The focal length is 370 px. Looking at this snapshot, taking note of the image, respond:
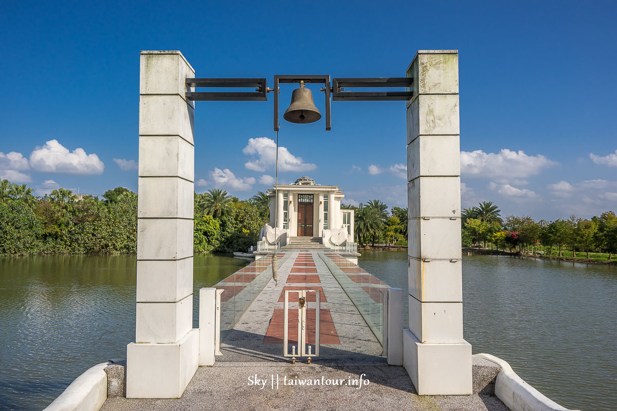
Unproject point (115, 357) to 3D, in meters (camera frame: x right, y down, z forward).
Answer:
(-5.24, 4.14, 10.07)

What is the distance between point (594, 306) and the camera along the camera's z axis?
52.1 feet

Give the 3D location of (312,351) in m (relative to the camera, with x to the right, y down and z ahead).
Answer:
(0.07, 2.48, 6.29)

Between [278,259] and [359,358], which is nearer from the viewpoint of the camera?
[359,358]

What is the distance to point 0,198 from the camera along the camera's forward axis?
43094 millimetres

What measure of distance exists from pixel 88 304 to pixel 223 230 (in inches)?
1301

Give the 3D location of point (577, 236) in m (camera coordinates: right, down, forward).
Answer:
(28.91, 3.35, 39.91)

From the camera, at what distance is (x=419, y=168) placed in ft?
16.6

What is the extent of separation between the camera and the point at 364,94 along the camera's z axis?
17.7ft

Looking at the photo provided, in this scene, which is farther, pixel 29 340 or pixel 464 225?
pixel 464 225

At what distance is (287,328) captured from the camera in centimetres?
576

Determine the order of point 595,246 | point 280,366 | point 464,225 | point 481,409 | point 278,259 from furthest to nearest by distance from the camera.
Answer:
point 464,225, point 595,246, point 278,259, point 280,366, point 481,409

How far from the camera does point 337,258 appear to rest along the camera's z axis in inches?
883

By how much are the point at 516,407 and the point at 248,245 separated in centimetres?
4383

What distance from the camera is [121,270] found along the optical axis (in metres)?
27.4

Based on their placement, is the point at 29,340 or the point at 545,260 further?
the point at 545,260

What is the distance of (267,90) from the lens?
5.36 m

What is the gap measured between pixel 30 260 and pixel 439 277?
40.2m

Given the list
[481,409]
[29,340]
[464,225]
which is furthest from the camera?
[464,225]

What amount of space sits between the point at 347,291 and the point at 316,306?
20.3ft

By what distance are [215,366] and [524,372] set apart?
298 inches

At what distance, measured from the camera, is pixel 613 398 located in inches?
305

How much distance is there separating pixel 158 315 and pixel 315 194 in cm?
3722
